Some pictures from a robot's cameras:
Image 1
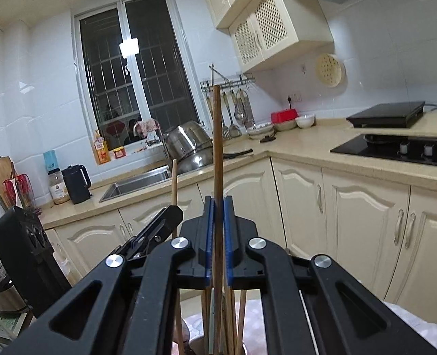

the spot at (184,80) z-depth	61 inches.
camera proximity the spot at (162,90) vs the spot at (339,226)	The spot at (339,226).
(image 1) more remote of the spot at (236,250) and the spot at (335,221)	The spot at (335,221).
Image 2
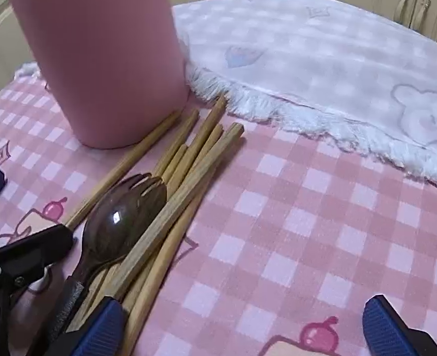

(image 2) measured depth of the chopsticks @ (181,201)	6 inches.
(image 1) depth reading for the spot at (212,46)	58 inches.
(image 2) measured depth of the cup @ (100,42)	5 inches.
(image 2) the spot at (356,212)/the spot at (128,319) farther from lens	The spot at (356,212).
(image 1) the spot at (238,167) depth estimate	44 inches.
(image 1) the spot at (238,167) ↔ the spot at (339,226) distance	24 inches.
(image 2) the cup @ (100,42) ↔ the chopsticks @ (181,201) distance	3 inches.
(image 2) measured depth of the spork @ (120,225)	5 inches.
